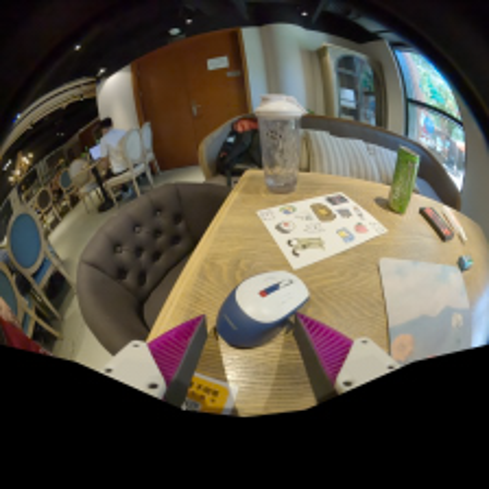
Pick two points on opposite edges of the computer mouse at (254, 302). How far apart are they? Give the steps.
Real size ≈ 6.3 cm
Edge pixels: (237, 285), (281, 329)
Size in the image = √((281 − 237)² + (329 − 285)²) = 62 px
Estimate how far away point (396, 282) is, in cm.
20.6
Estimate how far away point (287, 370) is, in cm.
15.9
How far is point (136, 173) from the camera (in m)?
2.06
